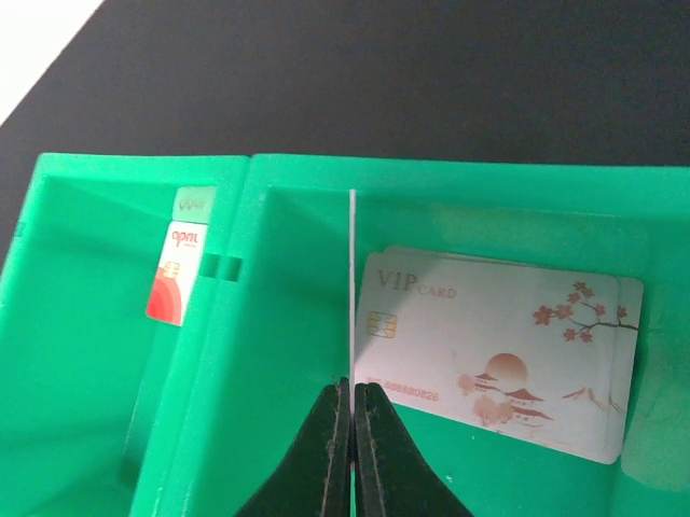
Q1. What depth does the camera see the point at x=63, y=131 at?
A1. 33.6 centimeters.

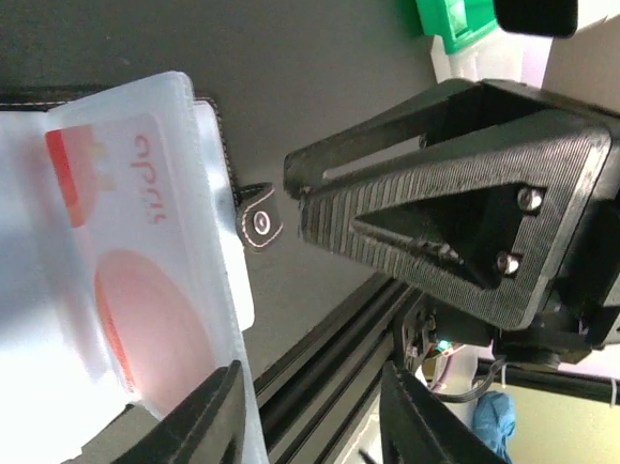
Q2. What depth does the camera see the point at x=581, y=232 at?
A2. 11.5 centimeters.

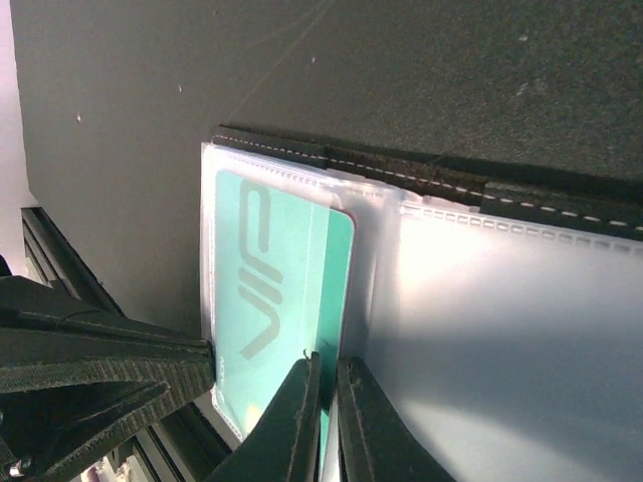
Q3. What depth does the camera see the point at x=187, y=200 at?
A3. 16.1 centimeters.

